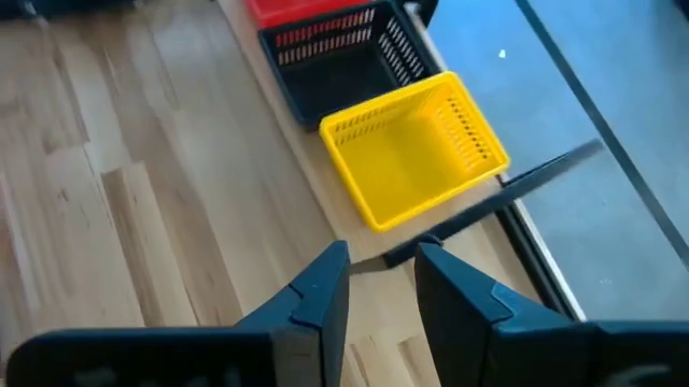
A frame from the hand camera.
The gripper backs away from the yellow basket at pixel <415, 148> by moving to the left.
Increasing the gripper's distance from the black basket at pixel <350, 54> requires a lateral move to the right.
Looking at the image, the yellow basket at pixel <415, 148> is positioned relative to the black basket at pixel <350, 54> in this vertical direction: down.
